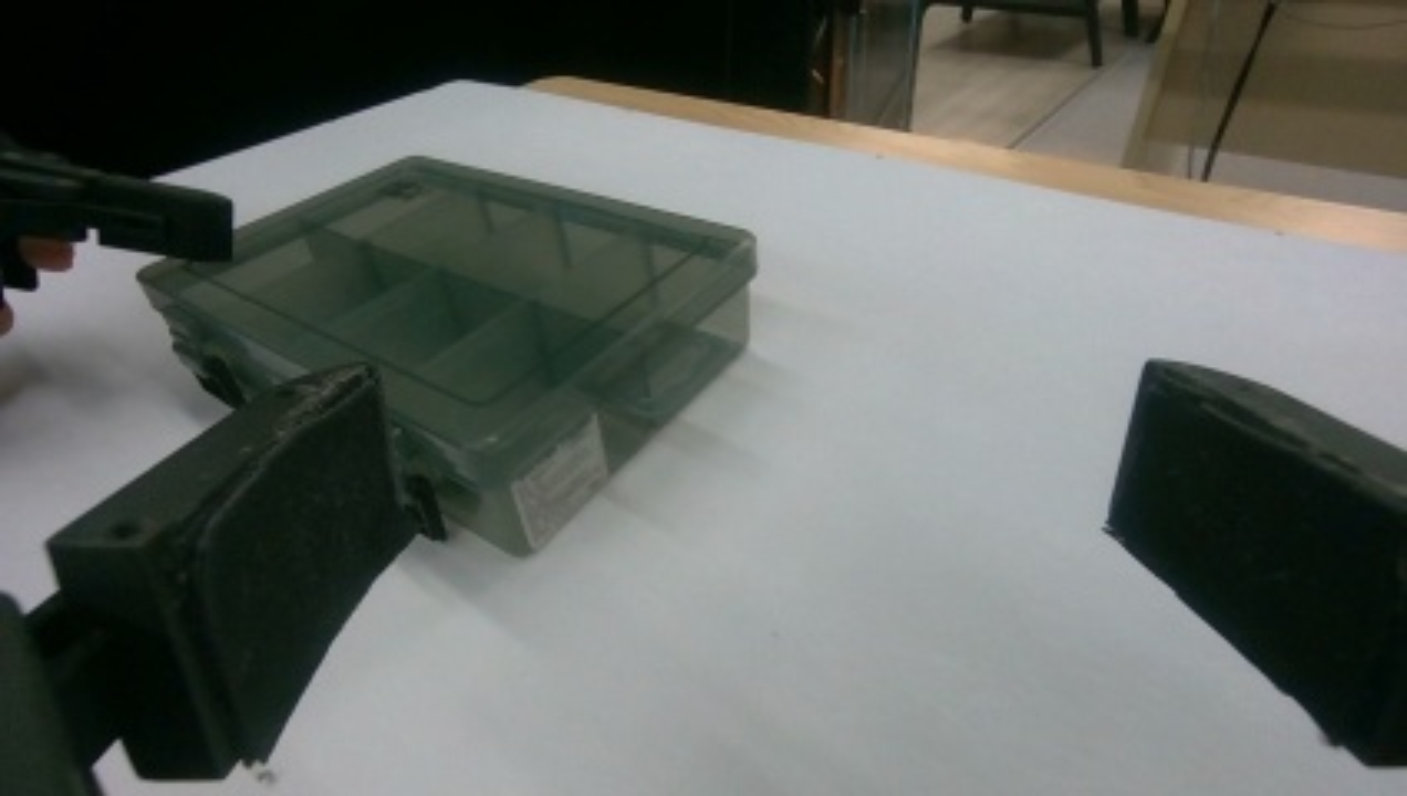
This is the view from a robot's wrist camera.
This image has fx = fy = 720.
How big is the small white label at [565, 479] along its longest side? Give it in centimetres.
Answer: Looks like 3.3 centimetres.
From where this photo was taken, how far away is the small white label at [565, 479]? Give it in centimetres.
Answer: The camera is 21.1 centimetres from the small white label at [565, 479].
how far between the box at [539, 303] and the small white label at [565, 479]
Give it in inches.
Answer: Somewhere around 2.5 inches.
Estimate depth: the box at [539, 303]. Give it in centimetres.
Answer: About 24.1 centimetres from the camera.
